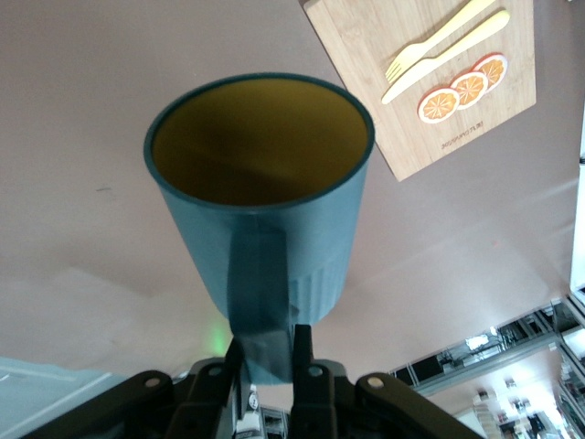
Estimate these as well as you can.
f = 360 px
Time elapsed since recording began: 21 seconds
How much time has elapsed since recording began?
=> 21 seconds
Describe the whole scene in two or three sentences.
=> A blue cup with a yellowish-brown inside is at a black gripper in front of a pale, plain surface. Behind it is a light wooden board with a yellow fork, a yellow knife and three orange citrus slices on it. Metal framework and bright lights show in the lower right corner.
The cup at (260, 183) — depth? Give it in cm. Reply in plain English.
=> It's roughly 17.9 cm from the lens.
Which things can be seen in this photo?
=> A blue cup, a black gripper, a wooden board, a yellow fork and knife, three citrus slices and some metal framework are in view.
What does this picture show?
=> It shows a black gripper at the handle of a blue cup, with a wooden board bearing cutlery and citrus slices nearby.
